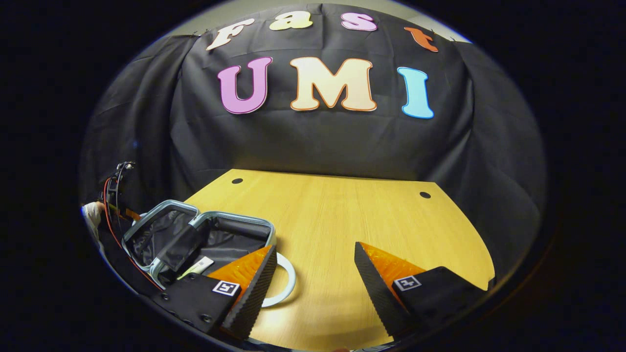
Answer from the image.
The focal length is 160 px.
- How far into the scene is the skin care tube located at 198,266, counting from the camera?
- Around 24.5 centimetres.
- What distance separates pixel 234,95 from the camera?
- Around 55.8 centimetres.
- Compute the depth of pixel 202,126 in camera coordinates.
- Around 63.8 centimetres.
